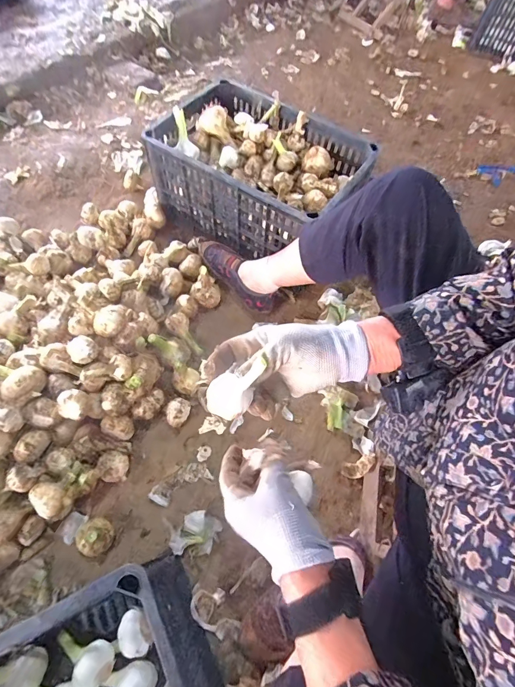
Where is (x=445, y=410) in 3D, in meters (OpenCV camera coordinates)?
(0.175, 0.063, 0.325)

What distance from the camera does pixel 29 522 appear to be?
554 mm

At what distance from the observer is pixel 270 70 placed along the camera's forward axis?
1.29m

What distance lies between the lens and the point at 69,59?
1.13 meters

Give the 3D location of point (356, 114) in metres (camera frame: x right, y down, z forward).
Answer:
(0.344, -0.797, 1.219)

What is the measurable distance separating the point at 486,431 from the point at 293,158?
726 mm

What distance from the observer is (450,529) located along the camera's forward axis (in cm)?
25.0

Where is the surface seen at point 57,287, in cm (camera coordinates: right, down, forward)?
(-41.3, -11.6, 72.1)

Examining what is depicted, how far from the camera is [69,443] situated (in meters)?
0.60

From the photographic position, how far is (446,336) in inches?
12.91

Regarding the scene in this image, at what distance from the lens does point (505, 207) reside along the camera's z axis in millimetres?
1031

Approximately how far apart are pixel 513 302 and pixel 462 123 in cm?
123.8

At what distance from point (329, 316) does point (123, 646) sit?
0.66 meters

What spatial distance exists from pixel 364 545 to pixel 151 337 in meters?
0.51

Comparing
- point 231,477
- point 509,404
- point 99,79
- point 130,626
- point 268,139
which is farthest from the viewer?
point 99,79

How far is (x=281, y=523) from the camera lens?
0.30 m

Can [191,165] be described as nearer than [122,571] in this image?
No

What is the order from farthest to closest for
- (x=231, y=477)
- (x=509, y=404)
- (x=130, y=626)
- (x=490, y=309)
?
(x=130, y=626) > (x=231, y=477) > (x=490, y=309) > (x=509, y=404)

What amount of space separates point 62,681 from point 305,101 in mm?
1569

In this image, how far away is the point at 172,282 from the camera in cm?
76.6

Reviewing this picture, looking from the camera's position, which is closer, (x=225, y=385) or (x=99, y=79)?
(x=225, y=385)

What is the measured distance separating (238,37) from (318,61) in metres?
0.35

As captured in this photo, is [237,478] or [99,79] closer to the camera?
[237,478]
